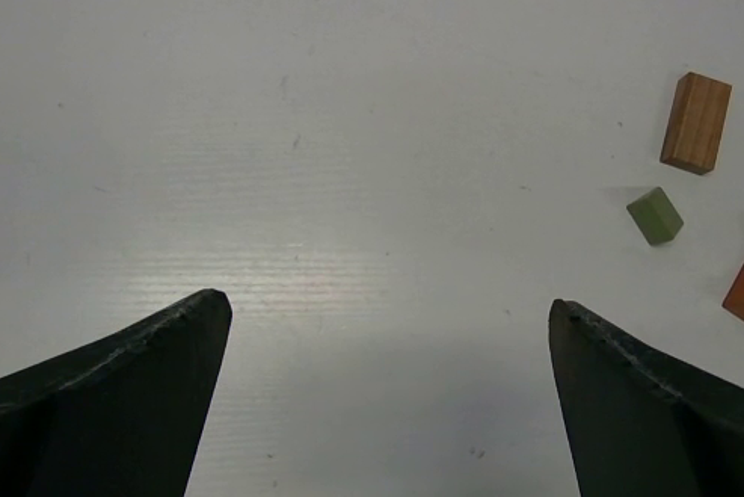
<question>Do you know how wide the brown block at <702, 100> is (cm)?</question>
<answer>about 3.2 centimetres</answer>
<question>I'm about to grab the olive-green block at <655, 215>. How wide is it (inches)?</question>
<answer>about 1.0 inches</answer>
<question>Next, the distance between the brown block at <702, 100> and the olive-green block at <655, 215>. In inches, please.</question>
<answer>about 3.2 inches</answer>
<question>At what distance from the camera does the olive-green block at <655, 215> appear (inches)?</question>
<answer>about 14.3 inches</answer>
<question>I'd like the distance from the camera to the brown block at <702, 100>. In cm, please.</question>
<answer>about 37.3 centimetres</answer>
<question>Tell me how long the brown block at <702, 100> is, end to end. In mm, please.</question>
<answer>about 62 millimetres</answer>
